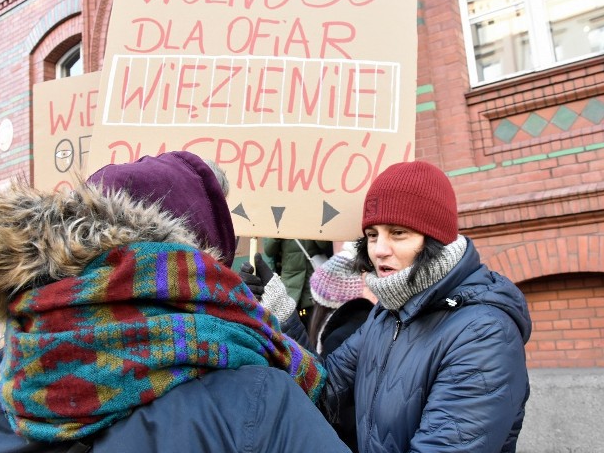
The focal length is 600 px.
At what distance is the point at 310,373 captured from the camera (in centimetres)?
117

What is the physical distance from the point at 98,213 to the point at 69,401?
0.91 feet

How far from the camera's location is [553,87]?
4521 mm

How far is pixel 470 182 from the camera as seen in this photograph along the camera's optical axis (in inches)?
186

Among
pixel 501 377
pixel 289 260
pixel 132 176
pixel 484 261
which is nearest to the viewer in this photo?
pixel 132 176

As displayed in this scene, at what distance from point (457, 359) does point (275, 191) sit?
1.10 metres

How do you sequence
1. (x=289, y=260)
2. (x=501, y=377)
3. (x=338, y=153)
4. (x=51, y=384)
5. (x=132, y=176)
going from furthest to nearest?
(x=289, y=260) > (x=338, y=153) > (x=501, y=377) > (x=132, y=176) > (x=51, y=384)

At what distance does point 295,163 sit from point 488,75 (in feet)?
10.9

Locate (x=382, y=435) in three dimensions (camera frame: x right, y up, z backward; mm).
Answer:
(207, -537, -1563)

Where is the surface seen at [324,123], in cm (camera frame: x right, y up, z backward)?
(9, 41, -238)

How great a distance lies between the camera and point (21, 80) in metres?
8.00

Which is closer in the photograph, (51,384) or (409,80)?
(51,384)

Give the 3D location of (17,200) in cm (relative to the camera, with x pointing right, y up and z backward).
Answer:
(-45, 4, -94)

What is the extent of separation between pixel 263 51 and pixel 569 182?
2.77m

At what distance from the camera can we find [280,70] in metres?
2.49

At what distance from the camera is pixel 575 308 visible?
4414 mm

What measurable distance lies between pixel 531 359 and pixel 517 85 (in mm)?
2099

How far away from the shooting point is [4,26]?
830cm

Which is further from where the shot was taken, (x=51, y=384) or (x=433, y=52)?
(x=433, y=52)

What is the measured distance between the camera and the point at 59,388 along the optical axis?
0.86 metres

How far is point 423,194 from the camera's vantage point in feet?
5.71

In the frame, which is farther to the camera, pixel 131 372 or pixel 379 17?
pixel 379 17

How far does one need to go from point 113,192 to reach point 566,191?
152 inches
